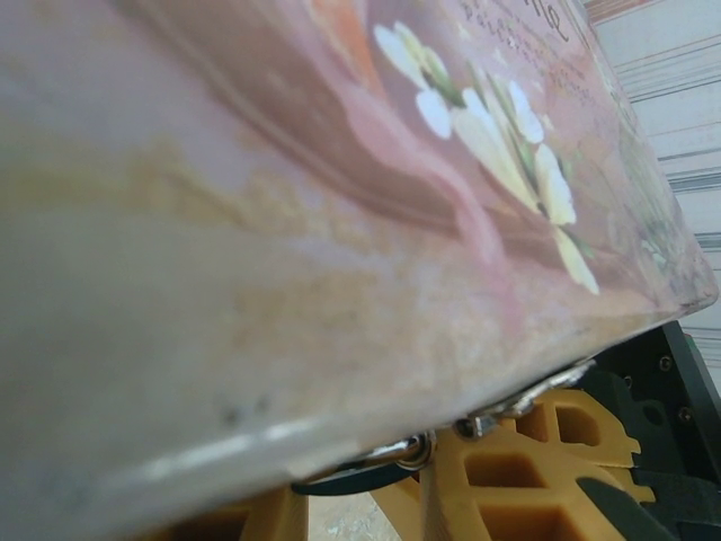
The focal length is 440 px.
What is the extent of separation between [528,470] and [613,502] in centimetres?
1.1

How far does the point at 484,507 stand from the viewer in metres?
0.057

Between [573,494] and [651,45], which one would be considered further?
[651,45]

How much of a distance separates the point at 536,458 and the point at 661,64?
0.612m

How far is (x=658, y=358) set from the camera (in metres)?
0.132

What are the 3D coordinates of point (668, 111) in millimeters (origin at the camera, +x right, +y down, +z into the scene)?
(370, -185, 513)

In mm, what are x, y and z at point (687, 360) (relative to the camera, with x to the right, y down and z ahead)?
(99, 27, 129)

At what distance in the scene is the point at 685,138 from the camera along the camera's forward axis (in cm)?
50.8

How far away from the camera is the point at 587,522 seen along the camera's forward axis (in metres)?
0.056

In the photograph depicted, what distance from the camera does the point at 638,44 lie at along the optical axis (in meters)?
0.520

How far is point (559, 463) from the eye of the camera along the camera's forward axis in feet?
0.222

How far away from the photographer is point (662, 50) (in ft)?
1.661

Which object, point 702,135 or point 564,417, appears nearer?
point 564,417

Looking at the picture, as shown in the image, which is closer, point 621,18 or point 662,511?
point 662,511

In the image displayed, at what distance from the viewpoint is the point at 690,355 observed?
13.0cm

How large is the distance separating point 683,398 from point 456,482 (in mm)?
96

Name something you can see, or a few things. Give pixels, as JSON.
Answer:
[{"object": "metal clasp", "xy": [410, 451]}]

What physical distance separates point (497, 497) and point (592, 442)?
0.229ft
